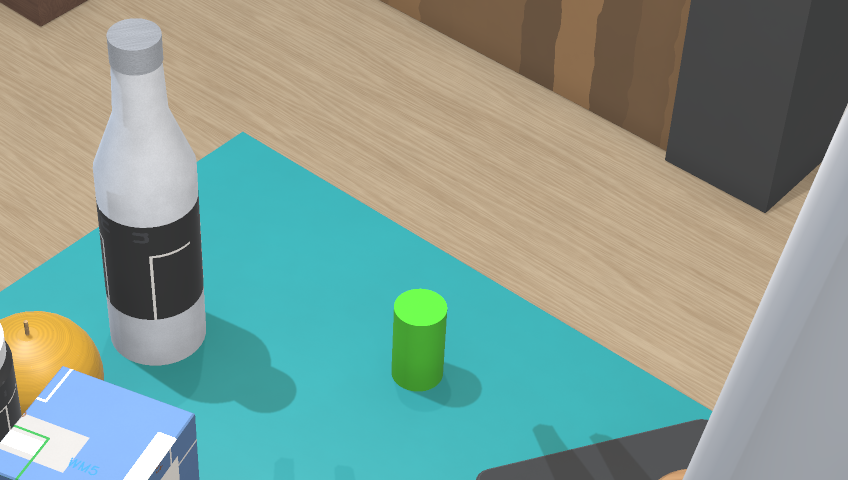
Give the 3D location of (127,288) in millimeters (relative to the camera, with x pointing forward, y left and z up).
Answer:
(1110, 177, -29)

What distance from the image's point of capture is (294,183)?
4.214 feet

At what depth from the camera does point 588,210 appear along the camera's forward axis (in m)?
2.39

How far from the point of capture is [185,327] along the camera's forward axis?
3.742ft

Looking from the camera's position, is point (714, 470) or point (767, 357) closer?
point (767, 357)

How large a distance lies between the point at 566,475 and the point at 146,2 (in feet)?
5.72

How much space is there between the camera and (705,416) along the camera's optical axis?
113.8 centimetres

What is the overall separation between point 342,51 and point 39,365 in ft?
5.28

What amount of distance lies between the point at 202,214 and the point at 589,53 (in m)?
1.30

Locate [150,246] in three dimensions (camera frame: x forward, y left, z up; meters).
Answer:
(1.084, 0.160, -0.004)

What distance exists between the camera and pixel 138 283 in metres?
1.10

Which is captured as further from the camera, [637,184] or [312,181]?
[637,184]

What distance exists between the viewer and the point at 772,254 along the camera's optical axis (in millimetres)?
2342

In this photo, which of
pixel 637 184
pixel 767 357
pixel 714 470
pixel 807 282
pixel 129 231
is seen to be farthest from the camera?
pixel 637 184

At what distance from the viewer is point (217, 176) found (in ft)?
4.22

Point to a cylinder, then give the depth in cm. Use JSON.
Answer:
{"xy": [418, 339], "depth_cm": 111.3}

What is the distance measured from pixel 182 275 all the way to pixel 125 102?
12.7cm

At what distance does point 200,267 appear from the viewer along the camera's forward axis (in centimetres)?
112.9
